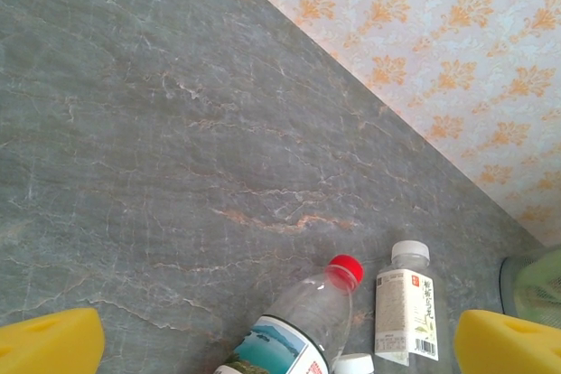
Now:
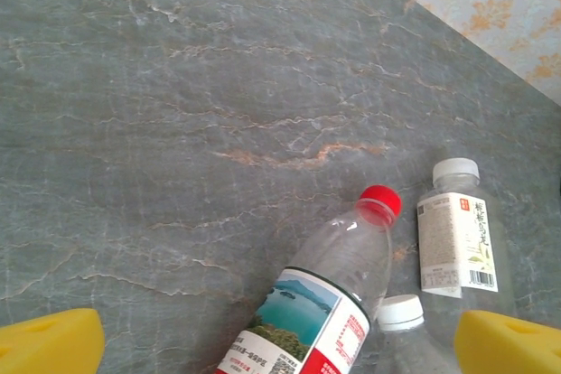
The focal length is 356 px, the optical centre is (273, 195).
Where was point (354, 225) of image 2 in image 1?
[322, 286]
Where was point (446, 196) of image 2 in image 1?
[401, 272]
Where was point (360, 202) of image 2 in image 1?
[329, 268]
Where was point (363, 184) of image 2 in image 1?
[333, 253]
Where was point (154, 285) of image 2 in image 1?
[147, 316]
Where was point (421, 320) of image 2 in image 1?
out of view
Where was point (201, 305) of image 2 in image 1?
[184, 341]
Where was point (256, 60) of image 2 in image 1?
[256, 137]
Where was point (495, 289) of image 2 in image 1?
[436, 358]
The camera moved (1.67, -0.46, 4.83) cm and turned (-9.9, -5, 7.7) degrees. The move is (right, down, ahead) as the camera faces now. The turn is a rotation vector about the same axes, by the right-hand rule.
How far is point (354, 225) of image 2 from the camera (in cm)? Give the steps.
In image 1: (322, 286)
Lens distortion: small
Without the rotation = (322, 286) rotated by (9.9, 5, -7.7) degrees = (360, 214)
Shift in y = 214 - 225 = -11 px
Pixels from centre = 214 - 195 = 19 px
Depth = (focal length * move down - pixels from centre * move ahead) / shift = (356 * (-0.46) - 19 * 4.83) / (-11) = (-163.76 - 91.77) / (-11) = -255.53 / (-11) = 23.2 cm
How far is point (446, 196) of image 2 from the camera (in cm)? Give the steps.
In image 1: (401, 272)
Lens distortion: small
Without the rotation = (401, 272) rotated by (9.9, 5, -7.7) degrees = (440, 191)
Shift in x = 440 - 446 = -6 px, too small to triangulate
Depth ≈ 30.6 cm
